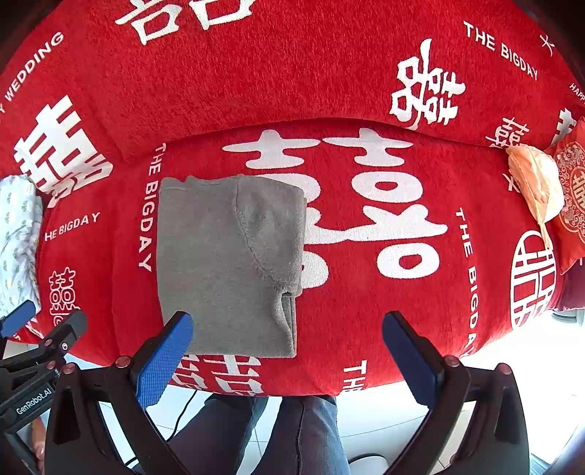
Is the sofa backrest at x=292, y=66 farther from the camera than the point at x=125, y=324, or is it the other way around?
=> the point at x=125, y=324
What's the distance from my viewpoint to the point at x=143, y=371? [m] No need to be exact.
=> ~0.07 m
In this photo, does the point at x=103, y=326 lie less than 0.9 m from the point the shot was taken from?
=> yes
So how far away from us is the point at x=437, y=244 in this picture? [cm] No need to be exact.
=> ~36 cm
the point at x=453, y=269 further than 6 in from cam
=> yes
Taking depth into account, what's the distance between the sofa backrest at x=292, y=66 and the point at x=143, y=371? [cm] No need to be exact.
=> ~41 cm
